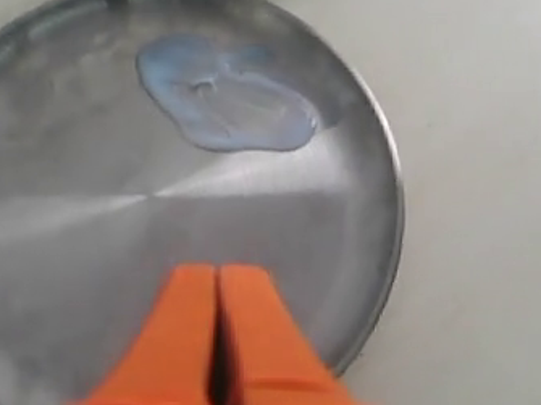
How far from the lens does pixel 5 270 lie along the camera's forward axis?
1.318ft

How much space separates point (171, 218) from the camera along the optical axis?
0.417 metres

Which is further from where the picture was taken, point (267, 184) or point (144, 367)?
point (267, 184)

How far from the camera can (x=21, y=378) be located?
0.380m

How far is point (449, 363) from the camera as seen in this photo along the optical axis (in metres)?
0.401

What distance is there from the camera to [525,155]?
1.440 feet

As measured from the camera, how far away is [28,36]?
44.7cm

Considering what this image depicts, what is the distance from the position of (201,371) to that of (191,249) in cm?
32.4

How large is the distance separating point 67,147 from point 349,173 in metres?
0.154

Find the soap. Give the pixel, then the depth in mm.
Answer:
(228,94), 443 mm

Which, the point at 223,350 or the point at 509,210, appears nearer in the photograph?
the point at 223,350

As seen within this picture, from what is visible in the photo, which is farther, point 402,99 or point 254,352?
point 402,99

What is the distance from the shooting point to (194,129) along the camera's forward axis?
434 mm

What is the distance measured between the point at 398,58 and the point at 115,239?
0.191 m

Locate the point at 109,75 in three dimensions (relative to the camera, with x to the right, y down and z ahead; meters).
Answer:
(-0.093, -0.073, 0.447)

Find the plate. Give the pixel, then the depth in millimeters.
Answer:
(26, 218), 414 millimeters

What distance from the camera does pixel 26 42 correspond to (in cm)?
44.5

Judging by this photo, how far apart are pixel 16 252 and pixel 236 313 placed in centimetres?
33.1

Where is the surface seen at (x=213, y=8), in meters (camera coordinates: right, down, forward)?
(-0.033, -0.114, 0.457)
